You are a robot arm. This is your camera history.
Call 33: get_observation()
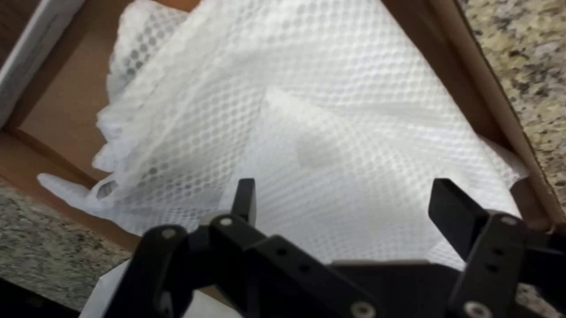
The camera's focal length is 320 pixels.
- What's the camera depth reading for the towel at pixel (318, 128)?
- 19.6 centimetres
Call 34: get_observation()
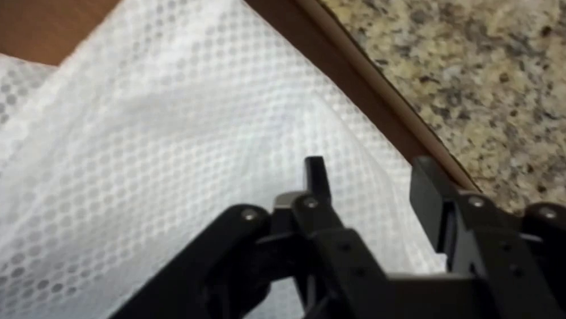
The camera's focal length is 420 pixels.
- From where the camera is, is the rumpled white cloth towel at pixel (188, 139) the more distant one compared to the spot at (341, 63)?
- no
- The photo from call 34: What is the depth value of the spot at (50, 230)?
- 18.7 centimetres
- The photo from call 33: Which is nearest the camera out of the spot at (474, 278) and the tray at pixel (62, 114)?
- the spot at (474, 278)
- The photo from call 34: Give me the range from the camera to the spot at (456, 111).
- 27.2 centimetres
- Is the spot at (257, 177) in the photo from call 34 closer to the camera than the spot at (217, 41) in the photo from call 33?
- no
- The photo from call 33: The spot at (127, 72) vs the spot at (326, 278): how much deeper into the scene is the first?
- 9.7 centimetres
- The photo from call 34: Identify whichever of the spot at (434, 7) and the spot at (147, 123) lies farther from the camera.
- the spot at (434, 7)
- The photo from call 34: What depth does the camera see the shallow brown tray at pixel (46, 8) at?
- 21.4 centimetres
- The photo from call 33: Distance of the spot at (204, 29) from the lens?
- 17.2 centimetres
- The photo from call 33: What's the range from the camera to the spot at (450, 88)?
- 22.6 centimetres
